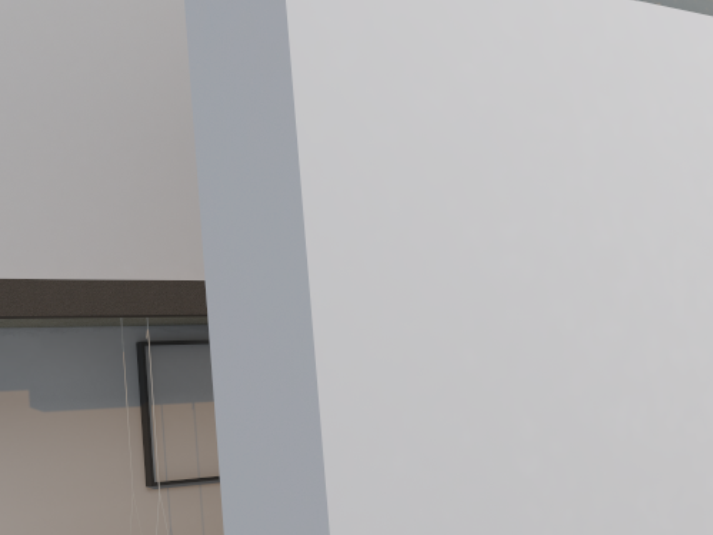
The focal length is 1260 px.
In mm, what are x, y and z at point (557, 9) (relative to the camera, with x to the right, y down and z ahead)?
(593, -759, 3770)

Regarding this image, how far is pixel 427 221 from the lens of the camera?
10.9 feet

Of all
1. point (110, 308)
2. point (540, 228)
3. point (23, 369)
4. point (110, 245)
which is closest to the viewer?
point (540, 228)

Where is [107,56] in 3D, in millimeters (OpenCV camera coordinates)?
(-2266, -1917, 11522)

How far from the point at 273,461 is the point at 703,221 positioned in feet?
5.56

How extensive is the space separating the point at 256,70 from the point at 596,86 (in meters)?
1.13

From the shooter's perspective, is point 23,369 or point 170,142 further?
point 170,142

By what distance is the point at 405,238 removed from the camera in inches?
129

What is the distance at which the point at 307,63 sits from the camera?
10.4ft

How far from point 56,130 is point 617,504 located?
27.7 feet

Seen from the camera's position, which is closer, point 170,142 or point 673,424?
point 673,424

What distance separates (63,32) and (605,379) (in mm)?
8687

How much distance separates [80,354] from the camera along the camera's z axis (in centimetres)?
1088

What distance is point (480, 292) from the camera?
11.2ft

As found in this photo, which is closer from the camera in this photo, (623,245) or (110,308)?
(623,245)

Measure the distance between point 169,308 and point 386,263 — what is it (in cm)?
621

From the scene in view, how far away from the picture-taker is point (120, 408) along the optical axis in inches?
434

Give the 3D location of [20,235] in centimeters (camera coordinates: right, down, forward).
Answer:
(-287, -27, 1073)

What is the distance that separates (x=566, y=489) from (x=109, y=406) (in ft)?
26.2

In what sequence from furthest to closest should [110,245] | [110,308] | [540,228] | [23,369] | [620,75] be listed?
[110,245] → [23,369] → [110,308] → [620,75] → [540,228]

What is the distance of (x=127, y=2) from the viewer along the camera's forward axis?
1175 cm

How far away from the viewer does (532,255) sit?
11.6 ft

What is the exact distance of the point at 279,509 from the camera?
315 cm
